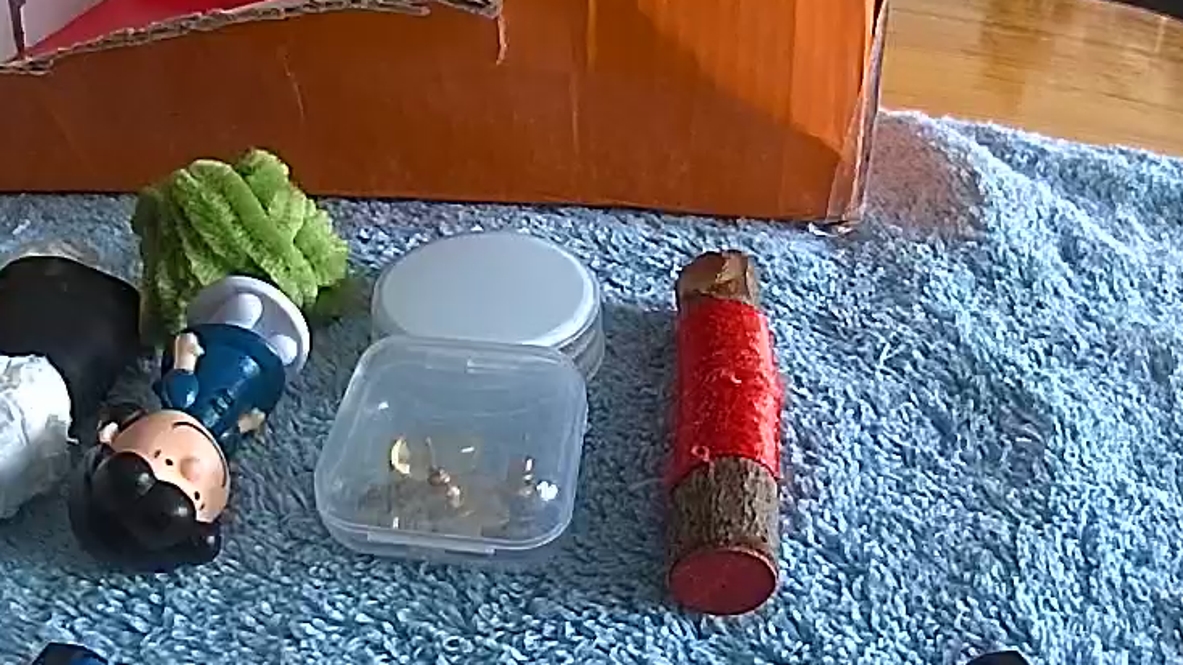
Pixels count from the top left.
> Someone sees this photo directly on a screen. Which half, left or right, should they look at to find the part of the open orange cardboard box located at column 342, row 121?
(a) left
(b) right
a
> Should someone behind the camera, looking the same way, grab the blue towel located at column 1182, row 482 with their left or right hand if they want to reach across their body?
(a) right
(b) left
b
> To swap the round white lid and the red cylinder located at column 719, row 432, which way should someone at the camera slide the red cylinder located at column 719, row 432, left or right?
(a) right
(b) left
b
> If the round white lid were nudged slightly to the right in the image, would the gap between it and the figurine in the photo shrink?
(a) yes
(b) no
b
